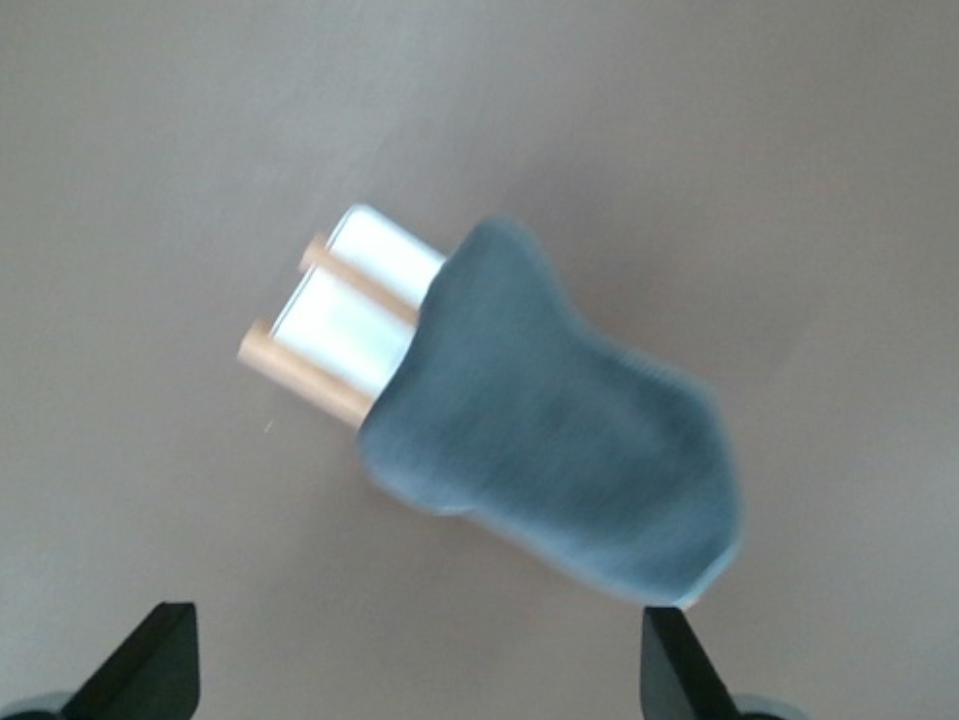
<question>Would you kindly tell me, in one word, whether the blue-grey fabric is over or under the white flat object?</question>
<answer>Over</answer>
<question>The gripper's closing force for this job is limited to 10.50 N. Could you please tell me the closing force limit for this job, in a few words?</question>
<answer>10.50 N</answer>
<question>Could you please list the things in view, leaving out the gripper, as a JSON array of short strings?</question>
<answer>["blue-grey cloth", "white flat object", "light wooden rod", "light wooden rod"]</answer>
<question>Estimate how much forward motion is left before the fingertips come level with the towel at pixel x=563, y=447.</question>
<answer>176mm from the fingertips.</answer>
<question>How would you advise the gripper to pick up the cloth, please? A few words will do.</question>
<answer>Pinch a fold and lift gently</answer>
